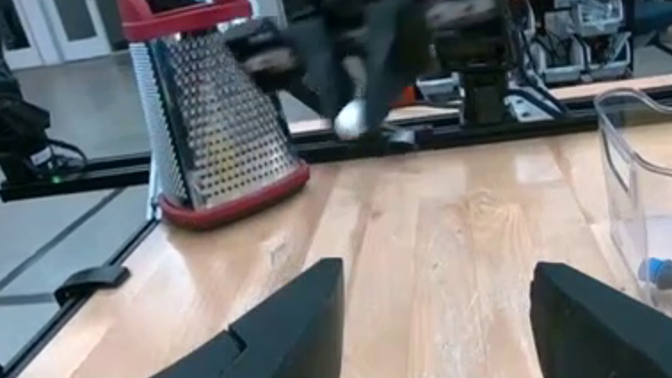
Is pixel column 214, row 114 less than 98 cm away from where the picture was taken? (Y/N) Y
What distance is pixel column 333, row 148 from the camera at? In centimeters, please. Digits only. 70
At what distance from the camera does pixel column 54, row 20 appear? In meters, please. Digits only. 4.89
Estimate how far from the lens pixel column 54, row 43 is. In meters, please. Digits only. 4.94
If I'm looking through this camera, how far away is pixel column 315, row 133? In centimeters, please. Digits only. 74
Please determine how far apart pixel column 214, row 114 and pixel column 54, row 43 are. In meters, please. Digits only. 5.04
